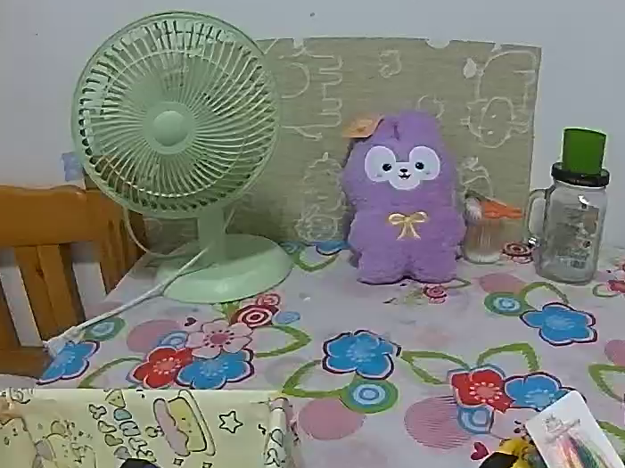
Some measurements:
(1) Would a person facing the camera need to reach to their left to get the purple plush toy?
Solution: Yes.
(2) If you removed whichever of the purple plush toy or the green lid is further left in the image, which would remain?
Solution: The green lid.
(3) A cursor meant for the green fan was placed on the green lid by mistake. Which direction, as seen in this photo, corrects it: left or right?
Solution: Left.
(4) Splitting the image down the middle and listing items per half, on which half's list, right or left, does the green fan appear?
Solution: Left.
